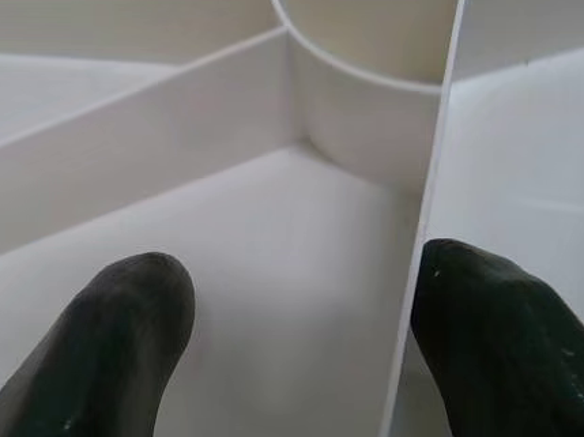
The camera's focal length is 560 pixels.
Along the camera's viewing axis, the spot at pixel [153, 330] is 0.079 m out.
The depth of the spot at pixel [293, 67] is 0.119 m.
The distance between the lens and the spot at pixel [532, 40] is 0.132 m.
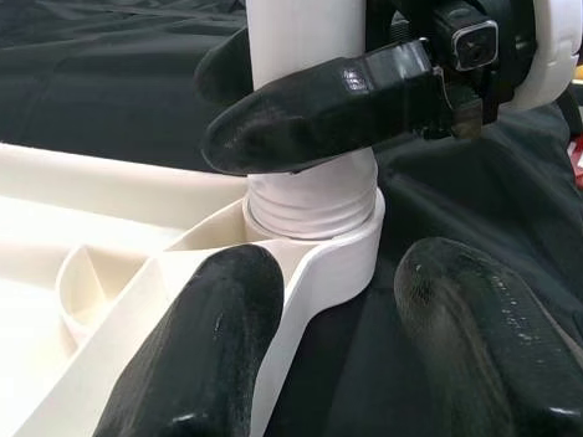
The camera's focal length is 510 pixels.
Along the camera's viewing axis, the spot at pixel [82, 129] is 0.302 m out.
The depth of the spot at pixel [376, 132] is 0.148 m.
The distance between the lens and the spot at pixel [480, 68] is 0.149 m.
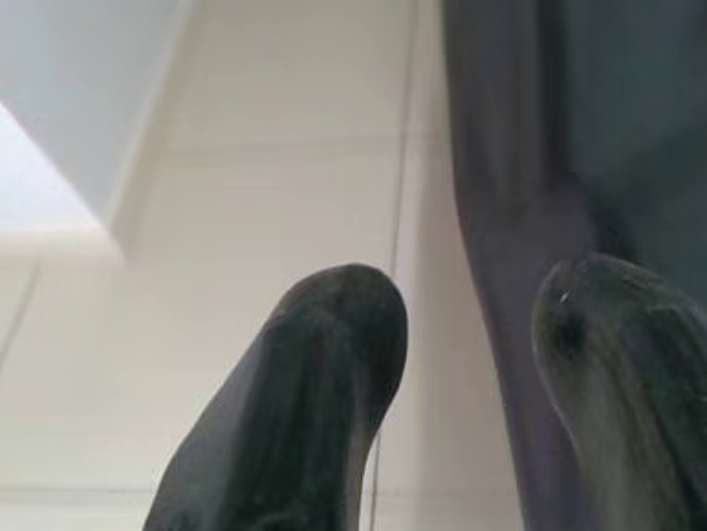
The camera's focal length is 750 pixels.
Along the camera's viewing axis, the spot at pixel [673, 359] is 0.067 m out.
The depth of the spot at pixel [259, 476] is 0.062 m.
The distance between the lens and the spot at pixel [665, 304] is 0.075 m.
